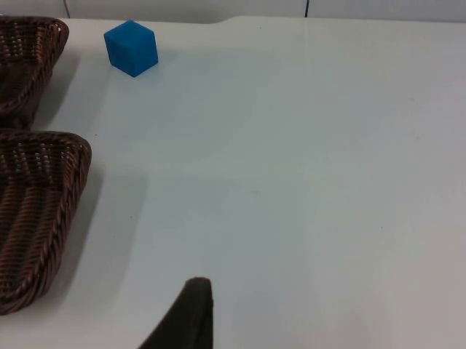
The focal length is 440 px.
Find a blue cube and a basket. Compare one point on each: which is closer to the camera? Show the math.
Blue cube: at (132, 47), depth ≈ 59.4 cm
Basket: at (44, 165), depth ≈ 47.1 cm
Comparison: 47.1 < 59.4
Closer: basket
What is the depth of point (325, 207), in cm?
48.1
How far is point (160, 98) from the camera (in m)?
0.599
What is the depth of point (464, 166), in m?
0.521
